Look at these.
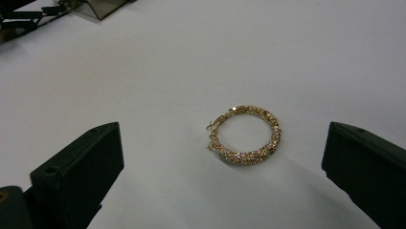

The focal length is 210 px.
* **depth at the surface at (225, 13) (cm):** 25.0
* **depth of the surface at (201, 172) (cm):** 13.0
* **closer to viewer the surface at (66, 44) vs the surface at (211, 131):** surface at (211, 131)
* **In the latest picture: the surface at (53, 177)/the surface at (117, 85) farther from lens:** surface at (117, 85)
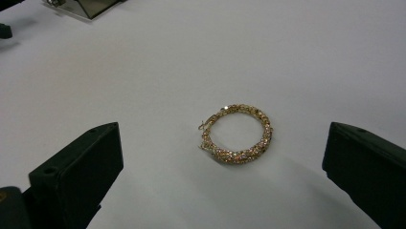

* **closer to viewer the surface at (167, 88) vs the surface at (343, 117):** surface at (343, 117)
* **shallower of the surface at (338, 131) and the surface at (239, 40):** surface at (338, 131)
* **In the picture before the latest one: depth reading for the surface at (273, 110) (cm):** 14.7
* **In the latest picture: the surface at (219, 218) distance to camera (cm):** 11.0
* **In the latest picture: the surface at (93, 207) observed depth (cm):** 6.9
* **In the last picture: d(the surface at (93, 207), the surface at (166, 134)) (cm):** 8.6
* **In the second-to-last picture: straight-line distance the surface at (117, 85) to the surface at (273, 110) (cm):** 15.0
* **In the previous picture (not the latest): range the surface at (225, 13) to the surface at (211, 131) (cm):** 17.3
